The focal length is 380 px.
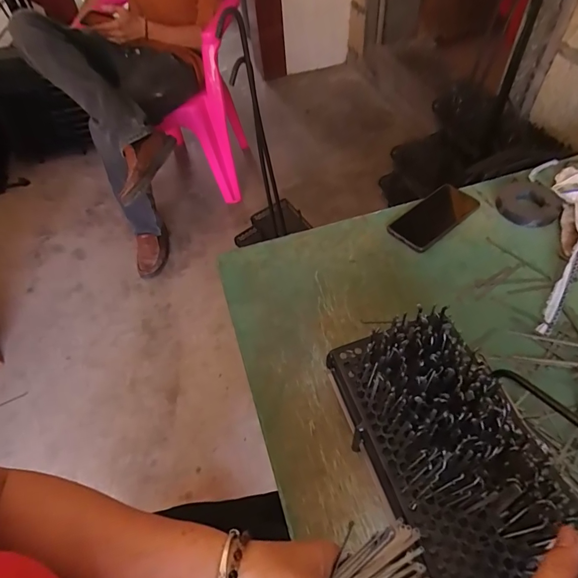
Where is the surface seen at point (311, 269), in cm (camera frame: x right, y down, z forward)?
(3.6, -3.1, 61.0)

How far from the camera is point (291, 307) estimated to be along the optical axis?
563mm

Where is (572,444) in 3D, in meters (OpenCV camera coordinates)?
(0.315, 0.173, 0.427)

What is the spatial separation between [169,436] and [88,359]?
16.53 inches

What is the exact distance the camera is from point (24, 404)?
3.928 ft

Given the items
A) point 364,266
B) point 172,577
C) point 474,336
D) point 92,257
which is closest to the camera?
point 172,577

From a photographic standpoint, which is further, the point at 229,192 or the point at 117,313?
the point at 229,192

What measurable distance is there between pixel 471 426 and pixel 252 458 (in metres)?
0.80

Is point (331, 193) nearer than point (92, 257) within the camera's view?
No

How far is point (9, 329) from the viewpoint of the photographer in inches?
55.42

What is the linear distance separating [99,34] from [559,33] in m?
1.42

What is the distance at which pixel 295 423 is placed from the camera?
0.46m

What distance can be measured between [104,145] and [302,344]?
41.76 inches

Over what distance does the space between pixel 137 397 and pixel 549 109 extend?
1.54 metres

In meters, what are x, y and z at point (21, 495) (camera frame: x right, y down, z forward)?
(-0.209, 0.161, 0.300)

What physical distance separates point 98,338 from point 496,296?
4.030ft

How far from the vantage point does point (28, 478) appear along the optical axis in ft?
1.05

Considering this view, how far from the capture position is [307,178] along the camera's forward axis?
1.80 m

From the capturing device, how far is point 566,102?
113.2 centimetres

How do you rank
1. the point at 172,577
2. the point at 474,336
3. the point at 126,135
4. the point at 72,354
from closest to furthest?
the point at 172,577 < the point at 474,336 < the point at 126,135 < the point at 72,354

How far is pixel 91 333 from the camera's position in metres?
1.33

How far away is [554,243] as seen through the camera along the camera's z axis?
0.61m

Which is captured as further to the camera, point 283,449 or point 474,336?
point 474,336
